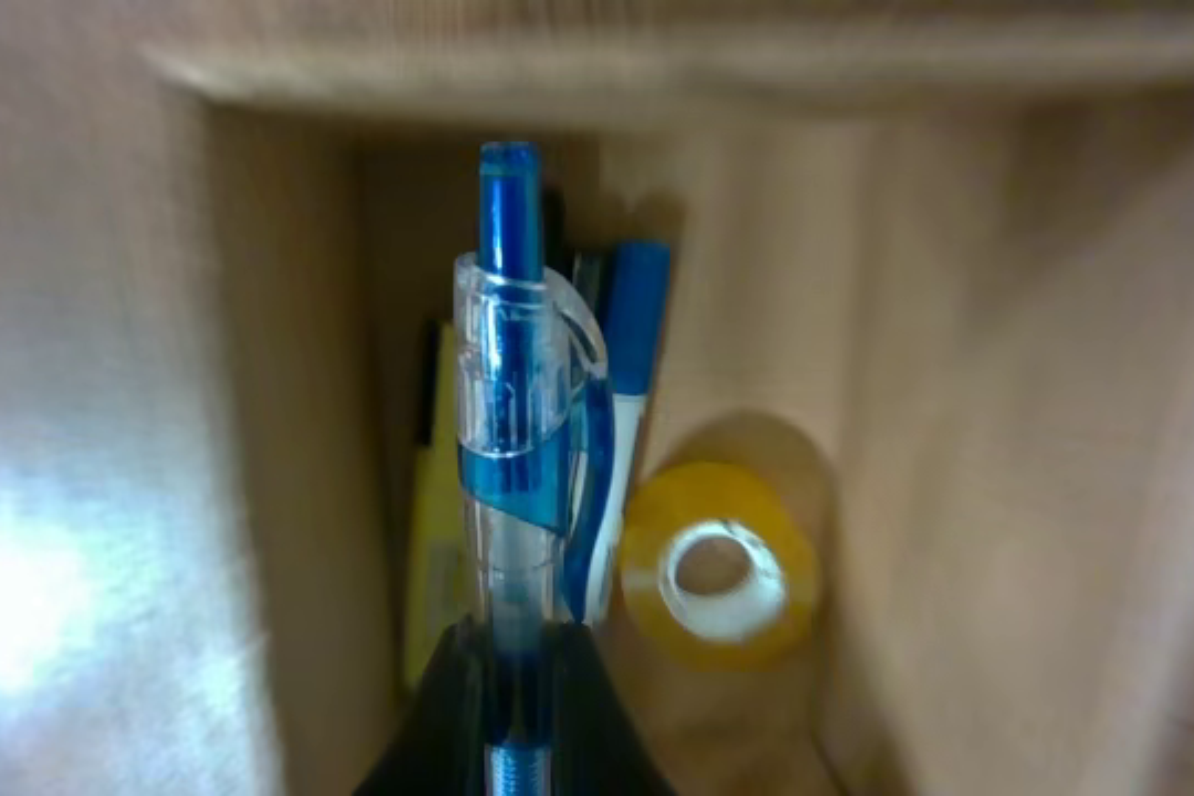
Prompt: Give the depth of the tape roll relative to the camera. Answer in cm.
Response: About 20.2 centimeters.

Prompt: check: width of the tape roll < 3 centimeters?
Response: No.

